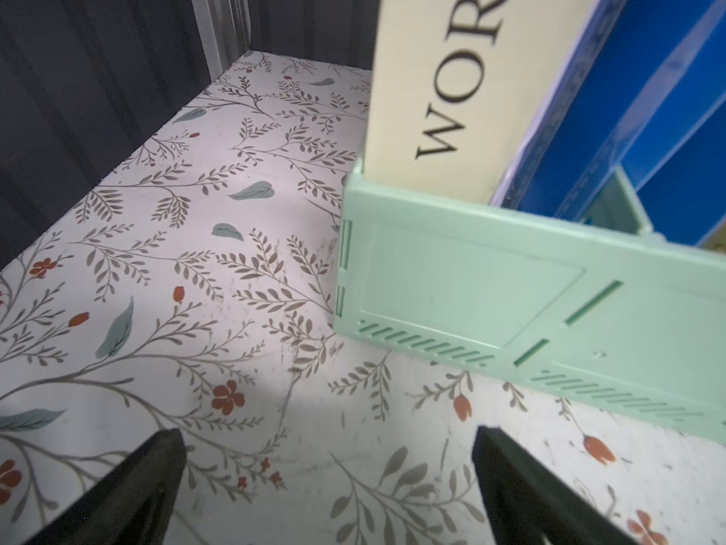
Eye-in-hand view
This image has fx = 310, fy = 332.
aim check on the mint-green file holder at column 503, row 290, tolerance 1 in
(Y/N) N.
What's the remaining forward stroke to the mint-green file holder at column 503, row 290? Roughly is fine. 2 cm.
